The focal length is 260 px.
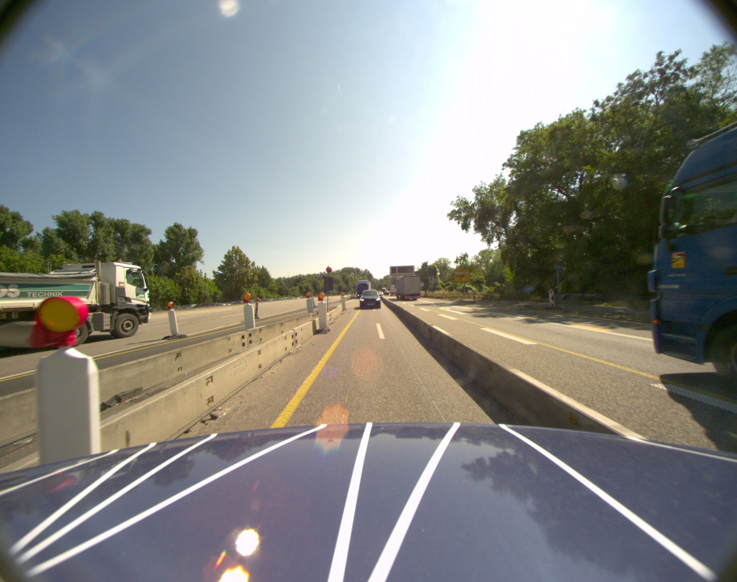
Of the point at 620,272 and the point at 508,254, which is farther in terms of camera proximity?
the point at 508,254

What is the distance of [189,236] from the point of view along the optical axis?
7611cm

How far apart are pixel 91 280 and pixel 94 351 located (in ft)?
9.39

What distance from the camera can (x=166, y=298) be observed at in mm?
37728

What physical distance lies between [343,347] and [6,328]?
408 inches

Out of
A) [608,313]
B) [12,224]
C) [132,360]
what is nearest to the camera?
[132,360]

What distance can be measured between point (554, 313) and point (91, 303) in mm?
22051

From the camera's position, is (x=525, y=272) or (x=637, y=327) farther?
(x=525, y=272)

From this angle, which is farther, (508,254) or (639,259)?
(508,254)

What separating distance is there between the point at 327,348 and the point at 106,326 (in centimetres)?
984

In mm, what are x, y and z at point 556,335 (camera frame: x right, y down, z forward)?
(6487, 1440, 9004)

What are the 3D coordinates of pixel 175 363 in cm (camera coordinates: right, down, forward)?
(-358, 129, 477)

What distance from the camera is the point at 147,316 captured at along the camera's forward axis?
1234 cm

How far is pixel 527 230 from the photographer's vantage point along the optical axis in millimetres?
29747

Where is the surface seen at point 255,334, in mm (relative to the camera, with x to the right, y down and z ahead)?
(-3359, 1190, 7588)

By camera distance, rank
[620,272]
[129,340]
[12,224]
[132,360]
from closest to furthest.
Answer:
[132,360], [129,340], [620,272], [12,224]

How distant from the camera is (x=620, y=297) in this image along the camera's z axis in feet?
53.7

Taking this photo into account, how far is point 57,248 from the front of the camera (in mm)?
49524

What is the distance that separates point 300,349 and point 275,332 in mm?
1858

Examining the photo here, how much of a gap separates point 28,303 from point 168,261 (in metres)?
84.3

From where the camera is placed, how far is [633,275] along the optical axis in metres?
17.1

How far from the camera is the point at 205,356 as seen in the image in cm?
561

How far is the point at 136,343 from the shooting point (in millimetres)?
10588
